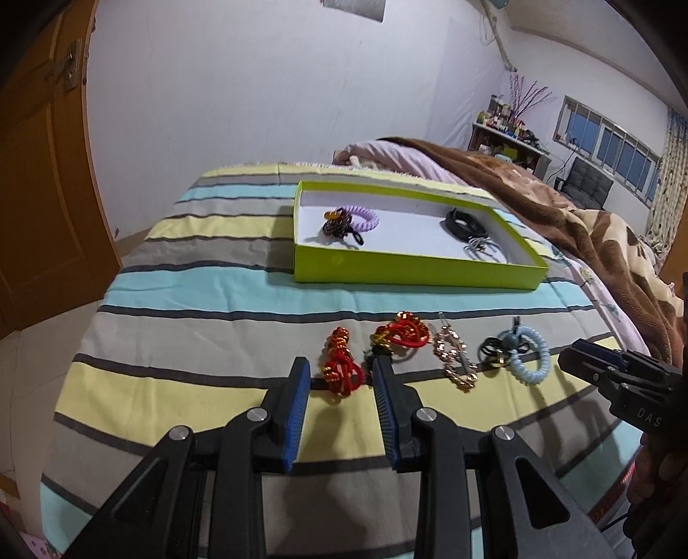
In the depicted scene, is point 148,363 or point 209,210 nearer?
point 148,363

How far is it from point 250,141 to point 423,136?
4.202ft

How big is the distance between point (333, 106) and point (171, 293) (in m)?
1.407

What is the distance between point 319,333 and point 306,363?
6.4 cm

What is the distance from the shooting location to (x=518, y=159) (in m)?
1.806

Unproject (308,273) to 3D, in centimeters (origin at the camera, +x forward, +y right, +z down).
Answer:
(20.3, -2.4, -1.7)

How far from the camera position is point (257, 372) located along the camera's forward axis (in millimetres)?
149

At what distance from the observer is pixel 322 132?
1239 mm

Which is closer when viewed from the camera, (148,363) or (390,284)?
(148,363)

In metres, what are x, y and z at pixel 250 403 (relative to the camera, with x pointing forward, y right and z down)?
(0.133, -0.050, 0.060)

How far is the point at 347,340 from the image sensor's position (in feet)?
0.539

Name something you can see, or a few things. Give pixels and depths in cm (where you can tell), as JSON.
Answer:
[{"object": "striped table", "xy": [207, 296], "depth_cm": 18.5}, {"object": "lime-green tray", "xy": [413, 268], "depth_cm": 21.0}, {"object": "black band", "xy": [462, 220]}, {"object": "purple coil band", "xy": [365, 214]}, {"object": "gold chain", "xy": [453, 363]}, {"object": "red knotted bracelet", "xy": [339, 370]}]

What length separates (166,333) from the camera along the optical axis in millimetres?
155

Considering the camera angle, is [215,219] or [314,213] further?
[314,213]

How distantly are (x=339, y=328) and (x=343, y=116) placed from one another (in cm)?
147.1

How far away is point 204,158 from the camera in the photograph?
3.245 feet

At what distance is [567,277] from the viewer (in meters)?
0.284

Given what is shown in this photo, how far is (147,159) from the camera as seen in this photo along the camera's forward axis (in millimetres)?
816
